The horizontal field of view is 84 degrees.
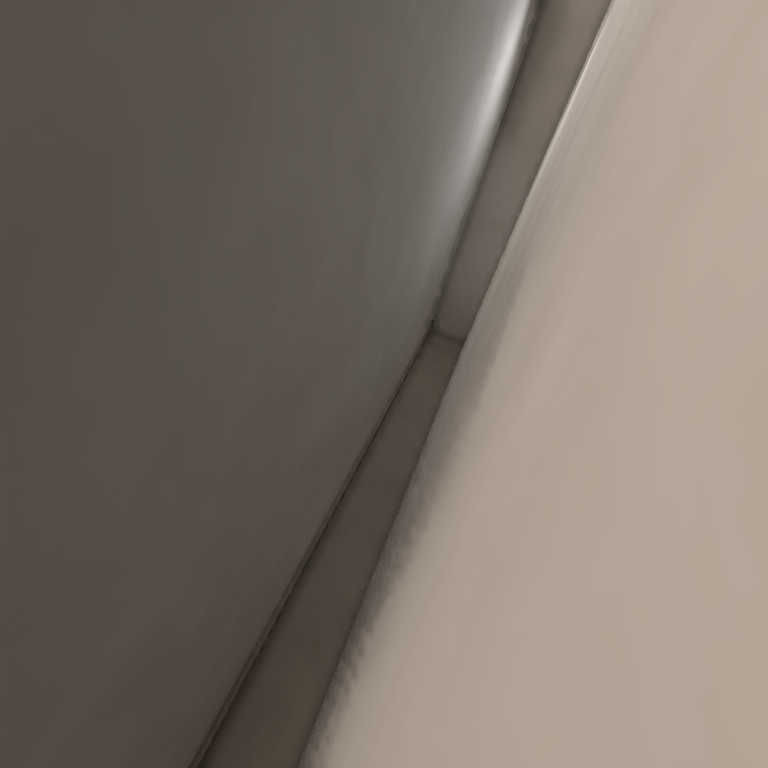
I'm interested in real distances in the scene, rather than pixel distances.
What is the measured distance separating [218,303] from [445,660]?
35.5cm

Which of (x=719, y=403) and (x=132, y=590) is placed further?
(x=132, y=590)

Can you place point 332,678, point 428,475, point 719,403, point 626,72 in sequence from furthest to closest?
point 332,678
point 428,475
point 626,72
point 719,403

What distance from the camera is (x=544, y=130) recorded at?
210.9cm

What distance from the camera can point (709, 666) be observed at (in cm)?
5.3

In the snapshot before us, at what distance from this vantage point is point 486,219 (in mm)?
2450

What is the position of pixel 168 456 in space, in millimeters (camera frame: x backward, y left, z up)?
(-431, 219, -74)

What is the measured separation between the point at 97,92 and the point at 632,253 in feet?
0.898

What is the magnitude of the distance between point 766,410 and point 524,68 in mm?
2516

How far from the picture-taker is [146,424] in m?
0.376

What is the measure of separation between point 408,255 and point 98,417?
102.5 cm

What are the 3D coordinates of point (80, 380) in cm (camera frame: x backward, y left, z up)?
(-28.9, 20.7, 0.2)

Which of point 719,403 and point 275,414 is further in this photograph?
point 275,414

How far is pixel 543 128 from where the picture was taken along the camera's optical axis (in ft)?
6.908

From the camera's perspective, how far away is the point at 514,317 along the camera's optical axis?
0.442m

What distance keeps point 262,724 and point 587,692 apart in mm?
1590

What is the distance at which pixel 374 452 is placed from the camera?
2.106 metres

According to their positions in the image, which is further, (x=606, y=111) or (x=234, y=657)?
(x=234, y=657)

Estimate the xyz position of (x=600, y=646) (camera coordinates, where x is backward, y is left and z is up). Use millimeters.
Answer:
(-76, -39, -47)

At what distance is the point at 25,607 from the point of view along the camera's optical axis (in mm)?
324

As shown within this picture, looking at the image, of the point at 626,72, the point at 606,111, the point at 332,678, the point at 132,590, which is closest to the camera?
the point at 626,72

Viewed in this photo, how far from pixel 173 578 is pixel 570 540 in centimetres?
59.9

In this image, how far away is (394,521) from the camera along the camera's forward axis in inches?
72.97
